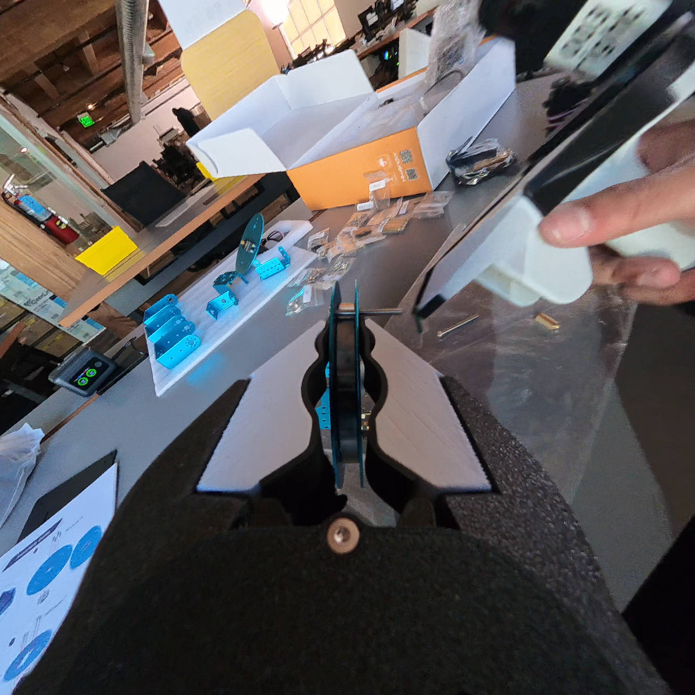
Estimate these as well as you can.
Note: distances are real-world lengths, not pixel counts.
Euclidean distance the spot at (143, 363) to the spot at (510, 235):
0.58m
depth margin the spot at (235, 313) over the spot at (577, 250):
0.32m
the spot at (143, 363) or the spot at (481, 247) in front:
the spot at (481, 247)
